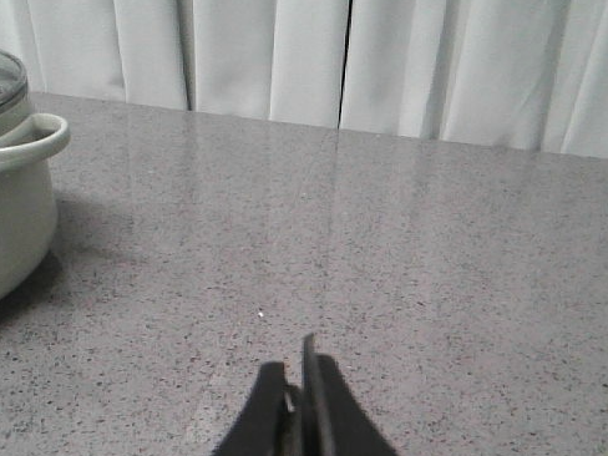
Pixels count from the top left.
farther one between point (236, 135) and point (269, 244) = Point (236, 135)
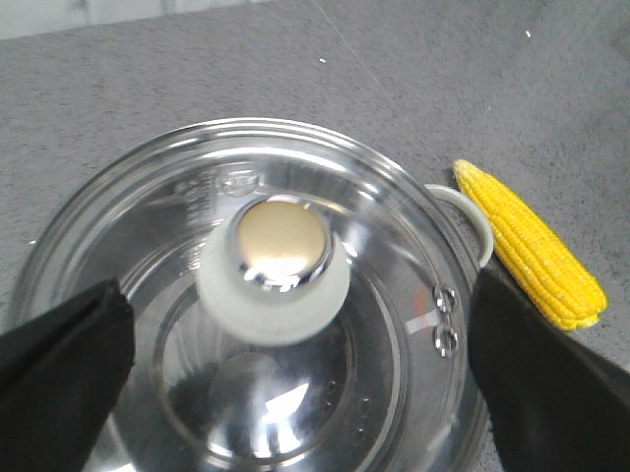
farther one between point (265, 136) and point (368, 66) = Point (368, 66)
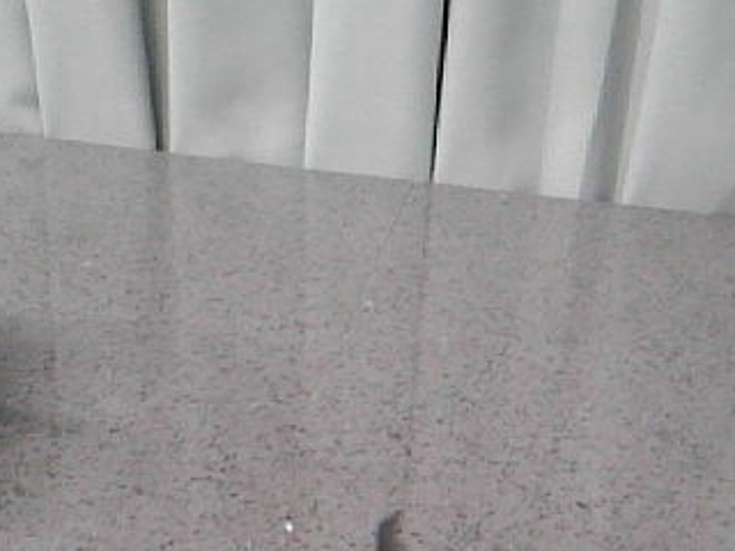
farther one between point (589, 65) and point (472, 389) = Point (589, 65)
